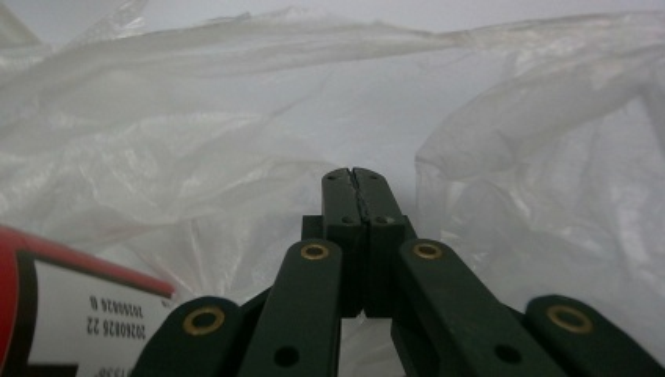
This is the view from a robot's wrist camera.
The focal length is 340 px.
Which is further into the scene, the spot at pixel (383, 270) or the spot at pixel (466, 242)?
The spot at pixel (466, 242), I'd say.
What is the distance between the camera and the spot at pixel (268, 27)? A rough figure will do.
It's about 19 cm away.
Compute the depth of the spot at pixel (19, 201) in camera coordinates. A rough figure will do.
Close to 18 cm.
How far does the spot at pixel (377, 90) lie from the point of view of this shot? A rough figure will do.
About 18 cm.
